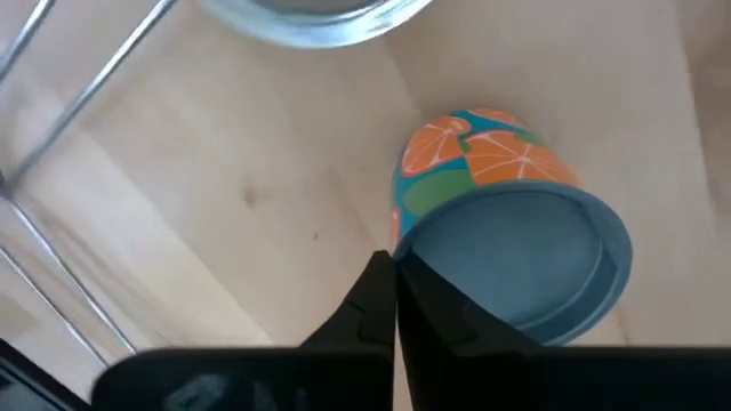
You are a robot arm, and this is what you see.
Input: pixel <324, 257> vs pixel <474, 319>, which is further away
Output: Pixel <324, 257>
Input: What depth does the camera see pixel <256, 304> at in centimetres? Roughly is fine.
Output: 21 cm
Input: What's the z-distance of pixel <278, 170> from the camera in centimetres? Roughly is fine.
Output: 17 cm
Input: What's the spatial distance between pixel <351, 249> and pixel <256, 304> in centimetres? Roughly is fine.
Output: 7 cm
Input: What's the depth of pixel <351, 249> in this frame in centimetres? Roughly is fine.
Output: 18 cm
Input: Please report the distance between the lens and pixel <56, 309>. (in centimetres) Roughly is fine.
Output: 23 cm
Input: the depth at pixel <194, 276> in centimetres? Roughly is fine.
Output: 20 cm
